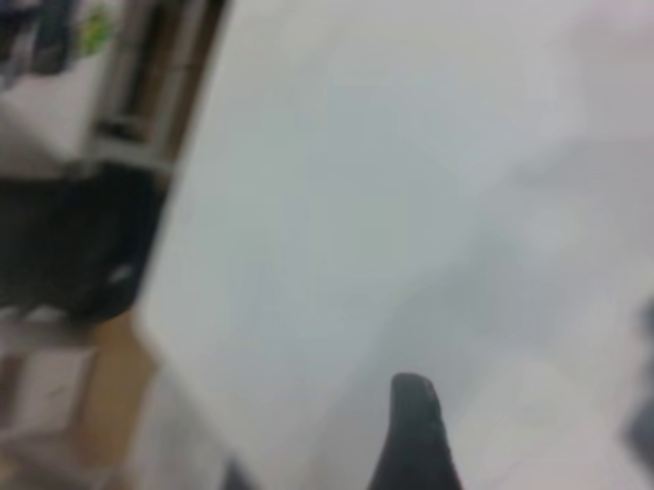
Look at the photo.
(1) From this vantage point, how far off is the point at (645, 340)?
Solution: The distance from the camera to the point at (645, 340) is 0.301 meters.
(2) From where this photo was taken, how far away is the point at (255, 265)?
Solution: From the viewpoint of this photo, the point at (255, 265) is 0.576 meters away.
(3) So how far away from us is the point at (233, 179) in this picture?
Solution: Looking through the camera, the point at (233, 179) is about 0.629 meters away.
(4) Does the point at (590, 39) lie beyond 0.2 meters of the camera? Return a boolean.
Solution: True
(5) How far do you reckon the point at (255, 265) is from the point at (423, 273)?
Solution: The point at (423, 273) lies at a distance from the point at (255, 265) of about 0.205 meters.
